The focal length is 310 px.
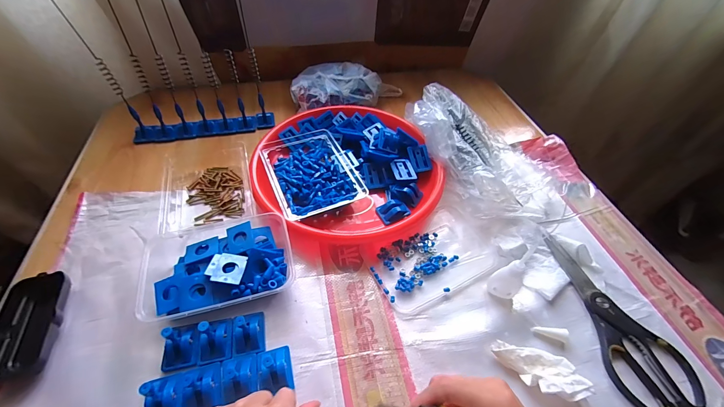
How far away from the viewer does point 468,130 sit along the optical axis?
0.534 metres

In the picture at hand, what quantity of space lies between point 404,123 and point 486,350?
0.382 metres

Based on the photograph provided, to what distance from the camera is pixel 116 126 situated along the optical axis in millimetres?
574

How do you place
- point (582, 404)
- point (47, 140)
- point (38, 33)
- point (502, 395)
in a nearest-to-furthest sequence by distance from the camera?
point (502, 395) < point (582, 404) < point (38, 33) < point (47, 140)

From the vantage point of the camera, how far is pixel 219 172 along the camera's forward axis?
504mm

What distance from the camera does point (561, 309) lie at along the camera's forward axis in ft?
1.254

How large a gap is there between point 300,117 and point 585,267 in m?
0.507

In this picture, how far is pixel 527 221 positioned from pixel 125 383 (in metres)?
0.535

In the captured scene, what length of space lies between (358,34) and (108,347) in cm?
72.8

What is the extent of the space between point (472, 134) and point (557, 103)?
61.3 cm

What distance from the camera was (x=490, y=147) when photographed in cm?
50.5

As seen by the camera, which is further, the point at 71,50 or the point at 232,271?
the point at 71,50

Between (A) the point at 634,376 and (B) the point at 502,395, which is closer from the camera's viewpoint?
(B) the point at 502,395

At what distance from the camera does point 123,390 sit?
0.308 m

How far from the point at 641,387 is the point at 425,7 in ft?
2.433

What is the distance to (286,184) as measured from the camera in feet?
1.513

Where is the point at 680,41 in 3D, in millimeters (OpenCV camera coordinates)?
(861, -437, 829)

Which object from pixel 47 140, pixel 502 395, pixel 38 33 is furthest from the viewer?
pixel 47 140

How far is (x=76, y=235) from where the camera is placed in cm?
42.1

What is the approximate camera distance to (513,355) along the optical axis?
1.084ft

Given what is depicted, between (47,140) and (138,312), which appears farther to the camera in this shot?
(47,140)

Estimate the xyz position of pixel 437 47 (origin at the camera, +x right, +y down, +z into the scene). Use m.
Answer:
(0.183, -0.379, 0.747)

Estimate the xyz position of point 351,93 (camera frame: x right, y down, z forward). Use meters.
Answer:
(-0.021, -0.224, 0.623)
